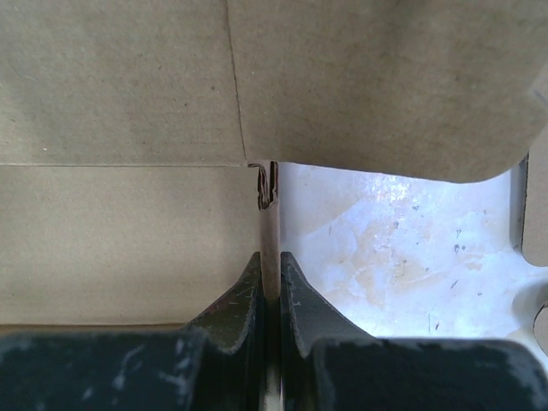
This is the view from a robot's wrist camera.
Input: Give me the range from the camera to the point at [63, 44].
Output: approximately 127mm
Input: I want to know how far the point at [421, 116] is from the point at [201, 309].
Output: approximately 120mm
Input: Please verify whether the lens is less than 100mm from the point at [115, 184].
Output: no
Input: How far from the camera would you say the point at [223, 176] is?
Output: approximately 144mm
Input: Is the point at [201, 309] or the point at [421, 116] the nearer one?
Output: the point at [421, 116]
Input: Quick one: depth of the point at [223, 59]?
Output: approximately 127mm
